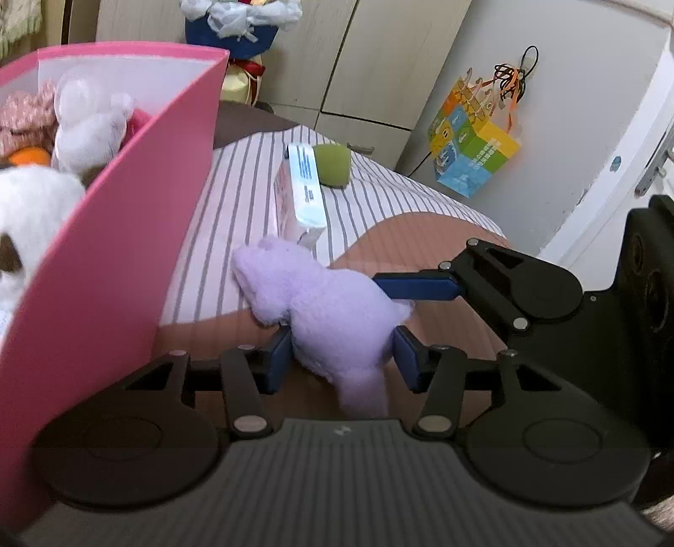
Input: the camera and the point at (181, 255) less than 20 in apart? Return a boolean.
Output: true
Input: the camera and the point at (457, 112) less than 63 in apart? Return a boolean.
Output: true
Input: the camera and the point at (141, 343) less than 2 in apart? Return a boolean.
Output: false
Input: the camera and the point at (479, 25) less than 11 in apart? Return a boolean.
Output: false
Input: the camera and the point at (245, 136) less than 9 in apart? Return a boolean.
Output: false
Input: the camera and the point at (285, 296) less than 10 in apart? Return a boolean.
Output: true
